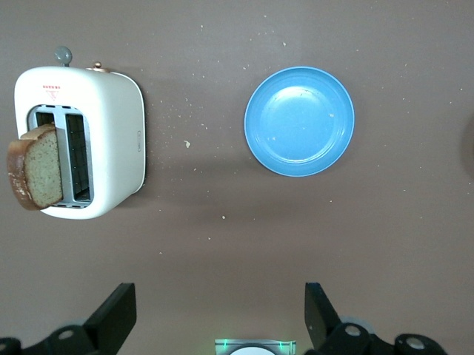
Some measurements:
Input: To come at the toaster from its side facing the gripper, should you approach it from its right or left, in the camera's view?
Output: right
Input: Would a sideways shift to the camera's right take the gripper away from or toward the toaster?
Output: away from
